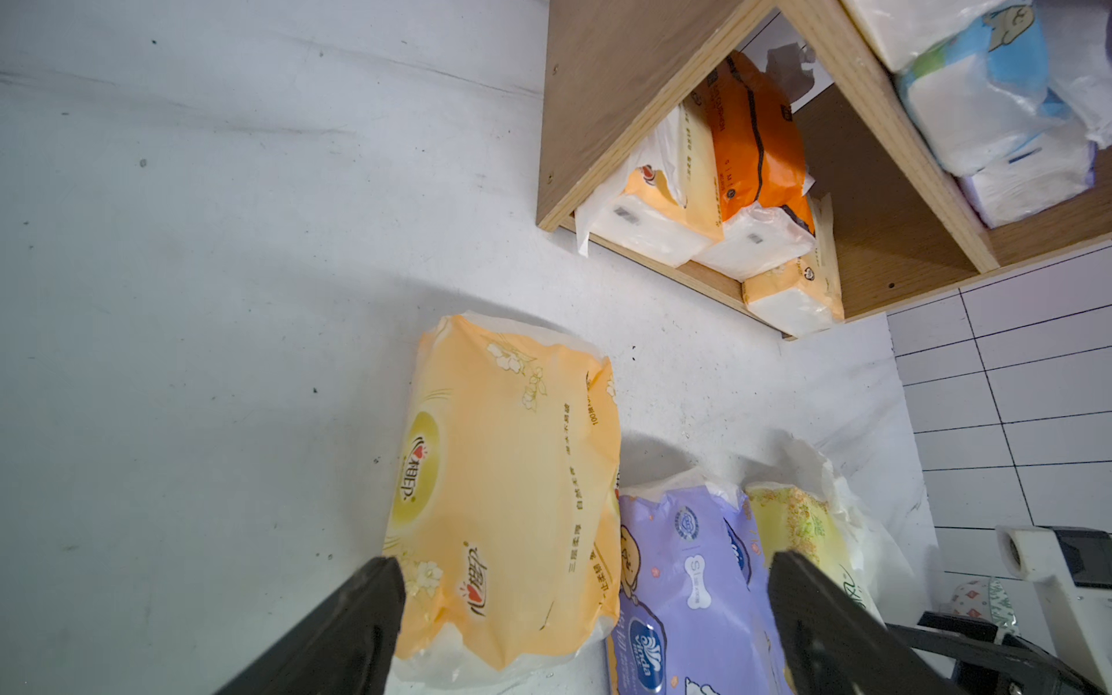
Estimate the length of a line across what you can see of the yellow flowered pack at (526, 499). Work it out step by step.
Real size ≈ 9.5 cm
Edge pixels: (393, 499), (616, 500)
Size in pixels = √((616 - 393)² + (500 - 499)²) = 223 px
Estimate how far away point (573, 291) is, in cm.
26.3
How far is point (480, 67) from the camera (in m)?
0.264
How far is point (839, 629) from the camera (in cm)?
6.9
